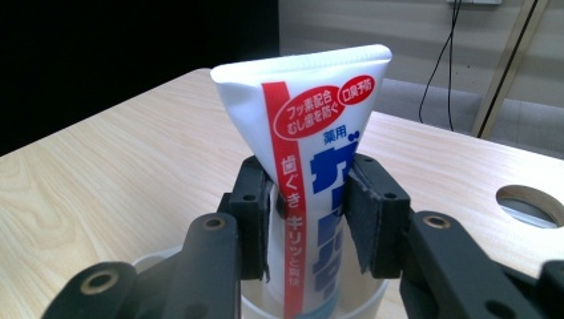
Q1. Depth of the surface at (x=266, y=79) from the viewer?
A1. Around 0.075 metres

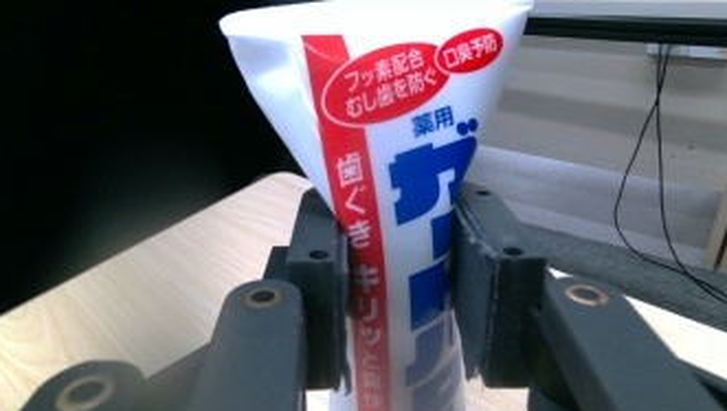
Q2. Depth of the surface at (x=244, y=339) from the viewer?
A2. Around 0.061 metres

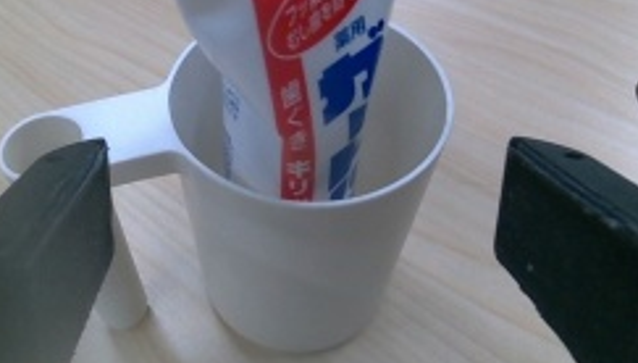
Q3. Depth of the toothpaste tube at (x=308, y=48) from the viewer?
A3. Around 0.108 metres

